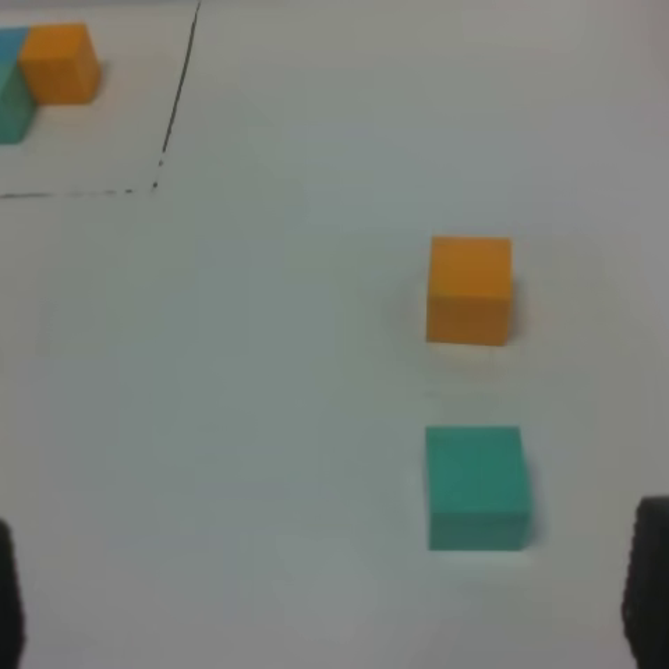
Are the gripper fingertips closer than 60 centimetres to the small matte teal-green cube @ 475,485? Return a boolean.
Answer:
true
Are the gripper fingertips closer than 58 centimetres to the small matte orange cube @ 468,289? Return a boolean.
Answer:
true
